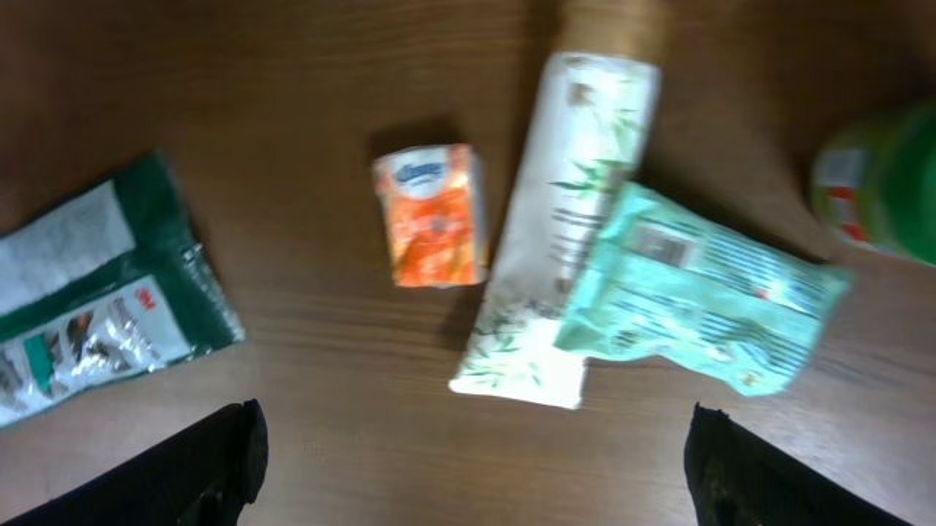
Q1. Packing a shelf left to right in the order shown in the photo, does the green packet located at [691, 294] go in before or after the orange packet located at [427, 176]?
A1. after

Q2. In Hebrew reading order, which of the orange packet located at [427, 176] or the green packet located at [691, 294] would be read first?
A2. the green packet

